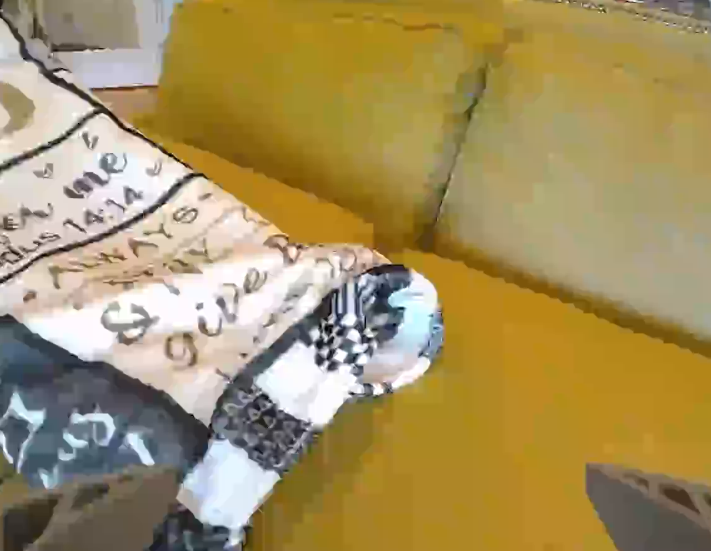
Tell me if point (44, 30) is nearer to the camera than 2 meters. No
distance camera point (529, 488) About 0.423 meters
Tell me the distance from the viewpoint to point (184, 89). About 1.100 meters
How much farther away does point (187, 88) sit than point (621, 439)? About 0.628 meters
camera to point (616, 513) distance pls About 0.096 meters
